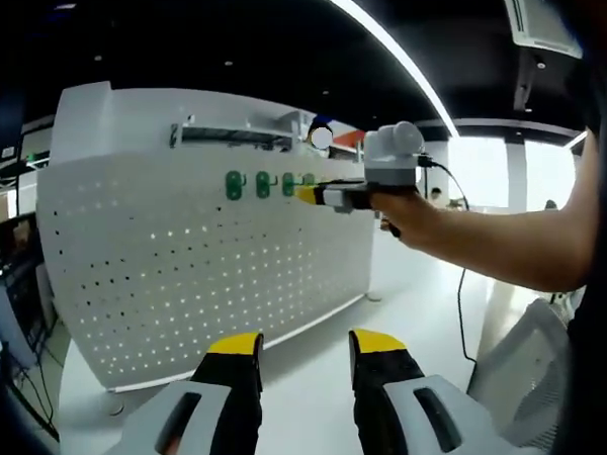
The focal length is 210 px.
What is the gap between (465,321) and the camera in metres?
0.390

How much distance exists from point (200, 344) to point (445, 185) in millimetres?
5595

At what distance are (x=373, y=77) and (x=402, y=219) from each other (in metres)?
3.300

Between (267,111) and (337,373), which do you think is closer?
(337,373)

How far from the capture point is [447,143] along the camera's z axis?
4.220m

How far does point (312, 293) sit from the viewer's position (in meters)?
0.453

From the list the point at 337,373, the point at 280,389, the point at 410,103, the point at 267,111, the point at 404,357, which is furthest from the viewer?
the point at 410,103

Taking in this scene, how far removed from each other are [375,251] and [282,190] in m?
0.817

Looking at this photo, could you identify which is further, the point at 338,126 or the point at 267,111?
the point at 338,126

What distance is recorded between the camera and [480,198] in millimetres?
3716

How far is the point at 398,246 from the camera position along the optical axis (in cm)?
112.8

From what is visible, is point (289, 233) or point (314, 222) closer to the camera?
point (289, 233)

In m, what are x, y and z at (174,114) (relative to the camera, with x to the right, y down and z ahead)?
(-1.641, -1.450, 2.105)

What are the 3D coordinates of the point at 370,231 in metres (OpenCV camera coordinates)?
(0.186, 0.009, 0.576)

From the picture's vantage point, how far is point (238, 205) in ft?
1.050

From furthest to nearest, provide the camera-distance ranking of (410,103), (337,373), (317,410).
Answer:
1. (410,103)
2. (337,373)
3. (317,410)

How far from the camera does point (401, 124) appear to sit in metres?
0.202

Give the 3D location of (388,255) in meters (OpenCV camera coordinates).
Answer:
(0.415, 0.134, 0.981)

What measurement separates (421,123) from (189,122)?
463.7 cm

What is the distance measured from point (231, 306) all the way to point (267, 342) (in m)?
0.126

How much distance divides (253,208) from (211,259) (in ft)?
0.340

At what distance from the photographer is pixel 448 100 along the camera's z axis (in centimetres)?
282.4

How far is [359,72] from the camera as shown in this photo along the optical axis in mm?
2377
